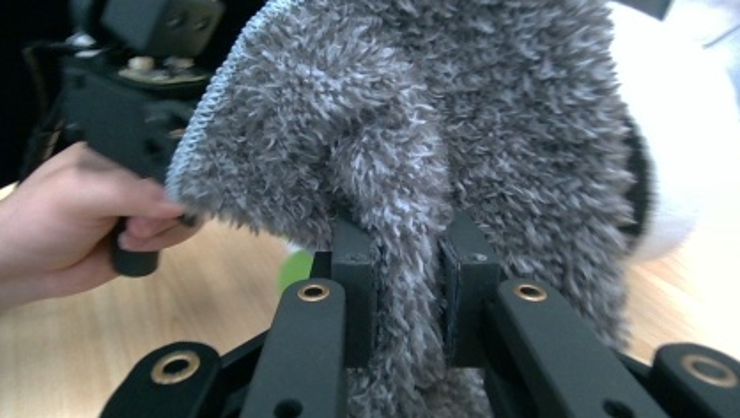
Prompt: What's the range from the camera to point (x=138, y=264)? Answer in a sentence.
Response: I'd say 20.4 cm.

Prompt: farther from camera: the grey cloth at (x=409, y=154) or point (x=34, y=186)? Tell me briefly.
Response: Point (x=34, y=186), by depth.

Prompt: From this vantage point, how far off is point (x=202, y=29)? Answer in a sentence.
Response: The camera is 17.1 cm from point (x=202, y=29).

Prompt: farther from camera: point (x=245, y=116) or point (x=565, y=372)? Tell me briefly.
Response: Point (x=245, y=116), I'd say.

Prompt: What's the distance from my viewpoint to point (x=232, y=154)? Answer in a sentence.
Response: Point (x=232, y=154) sits about 8.9 cm away.

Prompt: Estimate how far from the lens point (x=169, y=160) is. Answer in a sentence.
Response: Its depth is about 14.2 cm.

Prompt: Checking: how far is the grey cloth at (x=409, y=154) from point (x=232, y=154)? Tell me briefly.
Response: Roughly 4.1 cm in a straight line.

